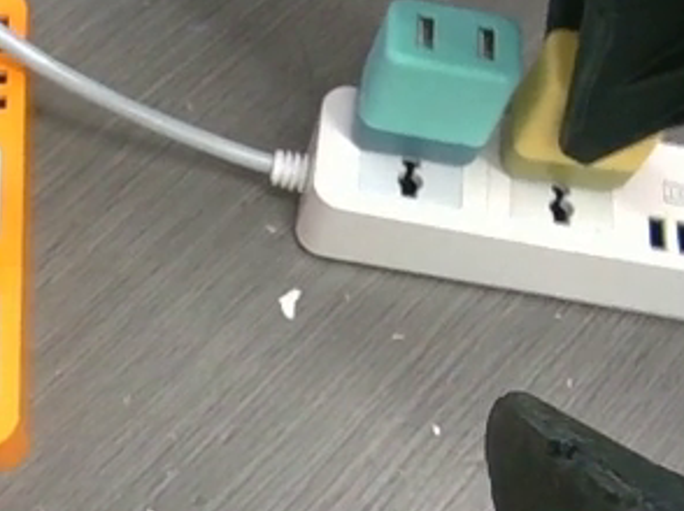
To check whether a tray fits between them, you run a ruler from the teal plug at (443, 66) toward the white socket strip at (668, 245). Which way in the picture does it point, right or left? right
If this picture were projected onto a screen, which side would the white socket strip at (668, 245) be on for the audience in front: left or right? right
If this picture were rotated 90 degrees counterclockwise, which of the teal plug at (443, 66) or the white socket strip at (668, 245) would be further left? the teal plug
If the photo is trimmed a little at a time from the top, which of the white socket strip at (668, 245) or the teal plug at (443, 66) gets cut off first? the teal plug
